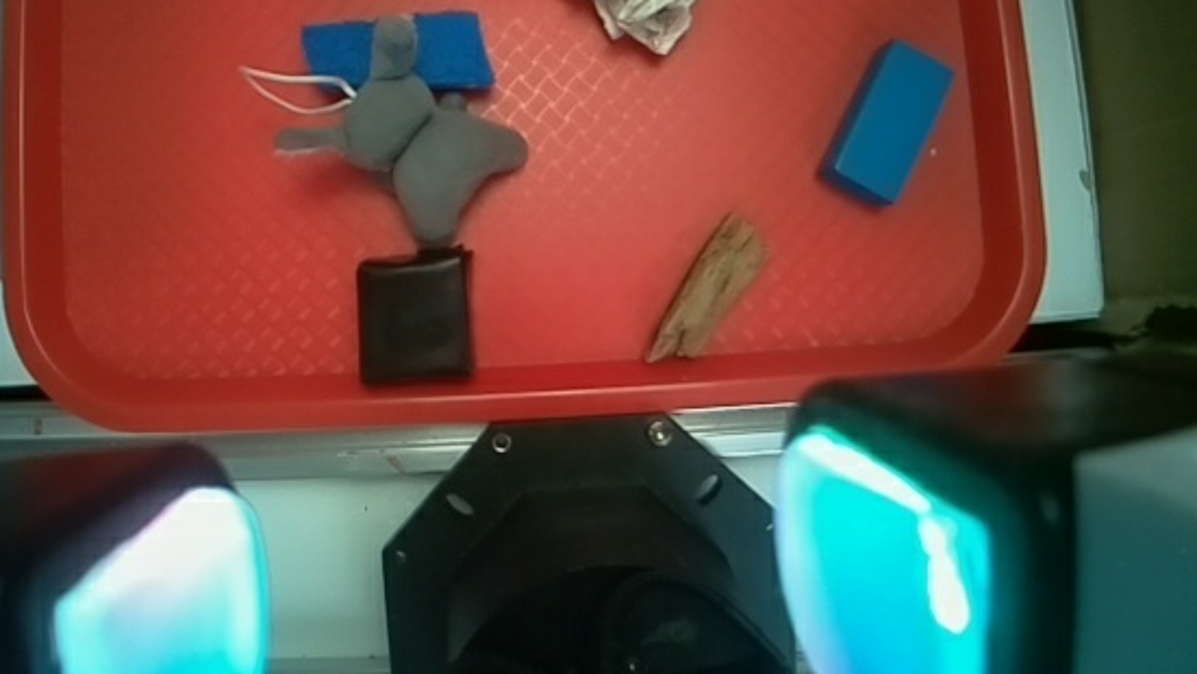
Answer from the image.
Please estimate how far the grey plush toy at pixel (413, 146) lies from the blue block at pixel (887, 120).
1) 0.18 m 2) 0.12 m
Answer: 1
What's the minimum gripper opening that fits around the blue block at pixel (887, 120)?
1) 0.03 m 2) 0.07 m
Answer: 1
Wider than 0.09 m? I mean the black block at pixel (413, 318).
1) Yes 2) No
Answer: 2
Estimate, in the real 3D scene, the distance from the black block at pixel (413, 318) to the red tray at pixel (18, 138).
1) 0.17 m 2) 0.09 m
Answer: 1
